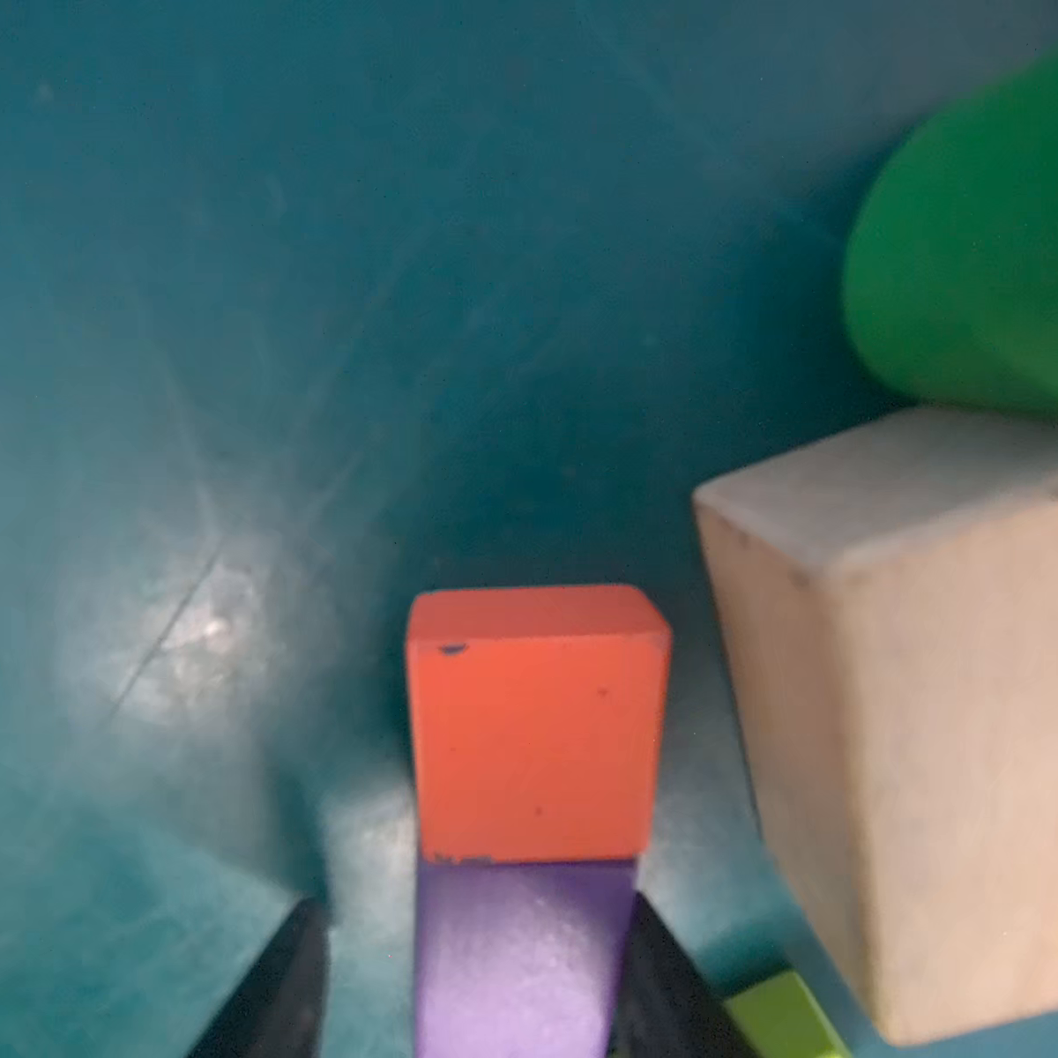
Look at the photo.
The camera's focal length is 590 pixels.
With equal real widths, which would appear wider in the image: the purple brick at (520, 927) or the plain wooden block at (949, 563)?
the plain wooden block

If the plain wooden block at (949, 563) rolls and bumps the purple brick at (520, 927), does the purple brick at (520, 927) get pushed left or right as the camera sees it?
left

With focus locked on the purple brick at (520, 927), does the plain wooden block at (949, 563) sit behind the focus or in front of the focus?
in front of the focus

If the plain wooden block at (949, 563) is struck on the side facing toward the red-orange block at (532, 666), which way does it get knocked from the camera's view, right or left?
right

